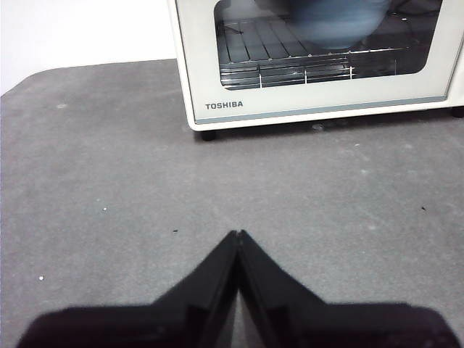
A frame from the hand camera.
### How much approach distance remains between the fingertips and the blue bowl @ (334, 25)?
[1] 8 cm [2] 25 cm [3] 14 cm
2

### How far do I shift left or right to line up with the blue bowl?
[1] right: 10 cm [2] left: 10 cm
1

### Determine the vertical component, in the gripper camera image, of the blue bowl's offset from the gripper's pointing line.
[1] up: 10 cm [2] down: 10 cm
1

